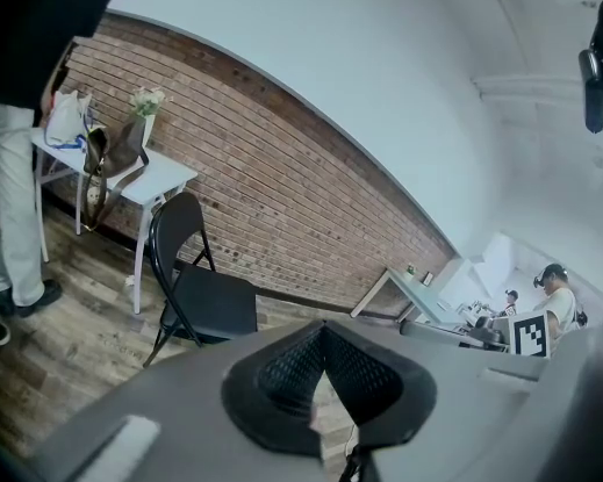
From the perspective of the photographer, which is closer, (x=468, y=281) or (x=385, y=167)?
(x=385, y=167)

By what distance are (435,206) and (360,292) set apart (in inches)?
47.15

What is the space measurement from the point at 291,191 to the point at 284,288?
2.841ft

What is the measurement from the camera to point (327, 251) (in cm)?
146.3

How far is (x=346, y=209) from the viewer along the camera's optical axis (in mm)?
1314

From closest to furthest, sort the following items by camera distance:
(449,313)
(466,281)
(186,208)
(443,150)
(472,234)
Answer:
(186,208) < (443,150) < (449,313) < (472,234) < (466,281)

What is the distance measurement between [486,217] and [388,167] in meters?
2.128

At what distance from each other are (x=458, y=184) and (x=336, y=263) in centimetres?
147.6

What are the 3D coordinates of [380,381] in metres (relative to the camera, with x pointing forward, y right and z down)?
(0.058, 0.032, 0.061)

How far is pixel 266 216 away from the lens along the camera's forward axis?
120.5 centimetres

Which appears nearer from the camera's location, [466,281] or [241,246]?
[241,246]

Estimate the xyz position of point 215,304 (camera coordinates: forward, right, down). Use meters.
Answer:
(0.722, -0.380, 0.278)

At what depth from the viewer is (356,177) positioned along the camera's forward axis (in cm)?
119.8

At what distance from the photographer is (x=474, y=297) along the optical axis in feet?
9.511

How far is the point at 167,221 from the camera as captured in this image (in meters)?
0.464

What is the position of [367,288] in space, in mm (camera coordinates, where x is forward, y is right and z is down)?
(1850, 740, 549)

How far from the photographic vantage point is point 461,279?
216.4cm

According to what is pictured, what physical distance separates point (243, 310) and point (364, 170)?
47.09 inches

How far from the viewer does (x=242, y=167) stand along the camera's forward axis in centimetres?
101.9

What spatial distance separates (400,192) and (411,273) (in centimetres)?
92.1

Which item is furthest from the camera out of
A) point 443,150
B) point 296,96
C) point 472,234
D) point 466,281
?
point 466,281

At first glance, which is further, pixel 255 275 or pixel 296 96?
pixel 255 275

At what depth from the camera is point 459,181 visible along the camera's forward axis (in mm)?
1262
